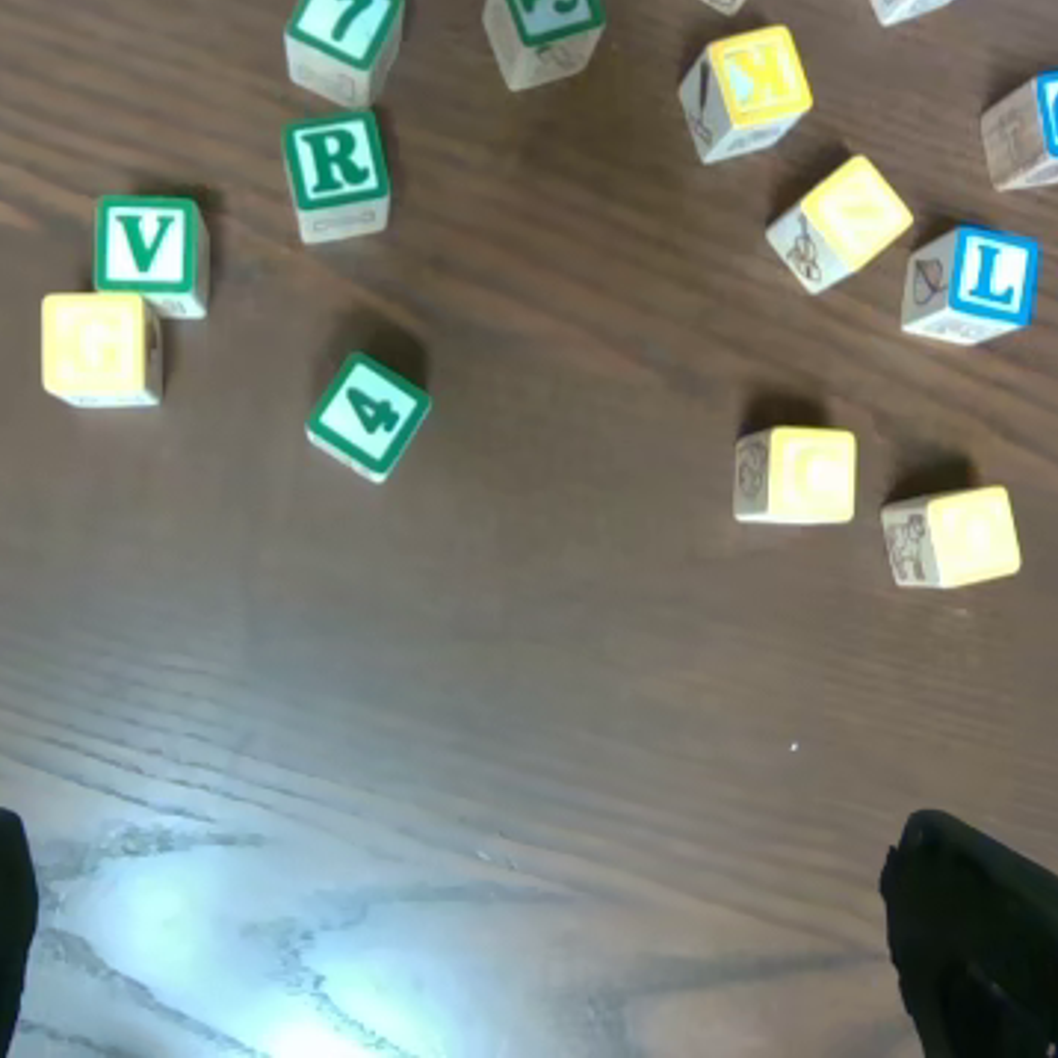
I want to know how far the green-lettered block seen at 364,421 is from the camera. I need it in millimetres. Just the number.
300

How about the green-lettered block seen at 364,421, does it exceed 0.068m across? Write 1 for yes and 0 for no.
0

